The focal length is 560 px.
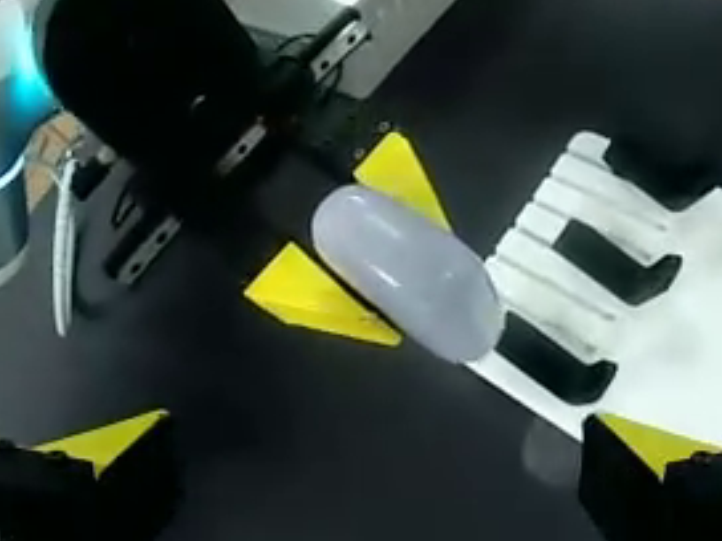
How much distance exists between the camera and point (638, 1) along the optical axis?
356 mm

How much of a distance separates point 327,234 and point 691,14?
366 mm

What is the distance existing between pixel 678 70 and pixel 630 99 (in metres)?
0.044

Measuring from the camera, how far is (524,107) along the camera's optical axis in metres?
0.354

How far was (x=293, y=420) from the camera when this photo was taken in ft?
1.049

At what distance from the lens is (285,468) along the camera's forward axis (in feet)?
1.009

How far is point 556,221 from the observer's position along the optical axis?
299mm

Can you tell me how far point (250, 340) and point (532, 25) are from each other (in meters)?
0.309

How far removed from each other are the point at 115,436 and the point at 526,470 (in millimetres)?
217

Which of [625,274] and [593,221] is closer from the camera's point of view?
[625,274]

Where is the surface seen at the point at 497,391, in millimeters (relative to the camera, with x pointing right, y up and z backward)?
(69, -63, -280)

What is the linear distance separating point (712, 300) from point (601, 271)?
62 millimetres

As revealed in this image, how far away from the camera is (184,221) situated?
0.634 feet

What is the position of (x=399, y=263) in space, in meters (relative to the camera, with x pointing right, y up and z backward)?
(0.008, 0.001, -0.122)

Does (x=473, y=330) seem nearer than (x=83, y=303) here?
Yes

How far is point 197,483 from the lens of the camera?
1.069 ft

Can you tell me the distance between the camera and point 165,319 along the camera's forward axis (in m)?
0.393

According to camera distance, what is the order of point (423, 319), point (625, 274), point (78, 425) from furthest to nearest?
point (78, 425), point (625, 274), point (423, 319)

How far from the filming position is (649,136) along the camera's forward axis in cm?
30.5

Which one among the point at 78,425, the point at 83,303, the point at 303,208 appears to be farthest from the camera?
the point at 83,303

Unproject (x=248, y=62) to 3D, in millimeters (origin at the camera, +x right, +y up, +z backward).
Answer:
(-43, 77, -197)

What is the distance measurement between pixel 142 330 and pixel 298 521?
0.193 meters

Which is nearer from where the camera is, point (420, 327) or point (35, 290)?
point (420, 327)
